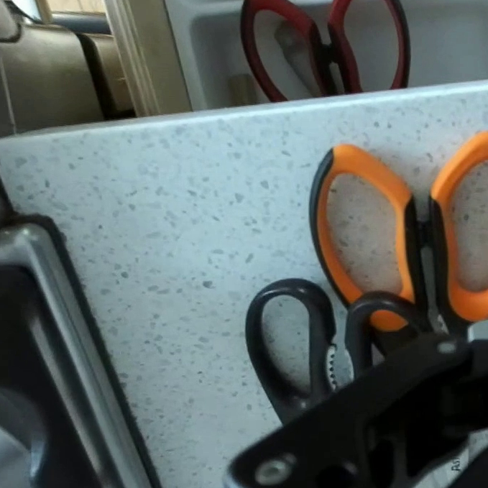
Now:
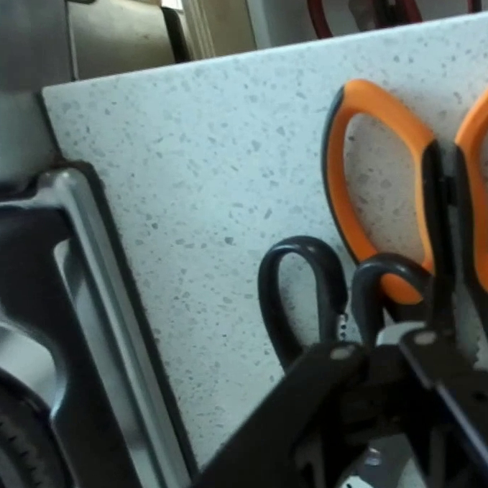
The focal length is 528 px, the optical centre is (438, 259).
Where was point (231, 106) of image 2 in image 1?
[214, 161]
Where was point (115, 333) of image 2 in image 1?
[86, 384]
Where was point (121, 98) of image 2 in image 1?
[89, 153]
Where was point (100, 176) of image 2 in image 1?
[61, 229]
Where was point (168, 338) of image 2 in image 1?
[136, 381]
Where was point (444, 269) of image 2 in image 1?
[421, 299]
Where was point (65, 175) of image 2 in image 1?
[26, 231]
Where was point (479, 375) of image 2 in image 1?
on the gripper
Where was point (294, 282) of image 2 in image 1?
[274, 317]
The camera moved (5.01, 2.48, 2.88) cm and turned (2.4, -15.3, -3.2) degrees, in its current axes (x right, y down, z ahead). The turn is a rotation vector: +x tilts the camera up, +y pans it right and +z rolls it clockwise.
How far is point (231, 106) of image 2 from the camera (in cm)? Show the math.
In image 1: (214, 161)
Lens distortion: small
With the camera's turn undone = (214, 161) rotated by (-2.4, 15.3, 3.2) degrees = (372, 182)
Disparity in x = 372 - 231 = 141 px
Pixels from centre = 372 - 438 = -66 px
Depth = (focal length * move right - pixels from centre * move ahead) / disparity = (528 * 5.01 - (-66) * 2.88) / 141 = (2645.28 - (-190.08)) / 141 = 2835.36 / 141 = 20.1 cm
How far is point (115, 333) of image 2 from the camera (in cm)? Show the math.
In image 1: (86, 384)
Lens distortion: small
With the camera's turn undone = (86, 384) rotated by (-2.4, 15.3, 3.2) degrees = (254, 376)
Disparity in x = 254 - 115 = 139 px
Pixels from centre = 254 - 438 = -184 px
Depth = (focal length * move right - pixels from centre * move ahead) / disparity = (528 * 5.01 - (-184) * 2.88) / 139 = (2645.28 - (-529.92)) / 139 = 3175.2 / 139 = 22.8 cm
